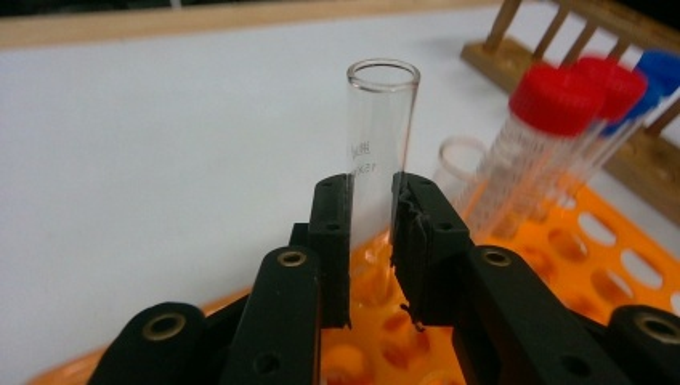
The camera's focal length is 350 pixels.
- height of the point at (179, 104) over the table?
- 0.0 cm
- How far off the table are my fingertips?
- 7.5 cm
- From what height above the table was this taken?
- 16.4 cm
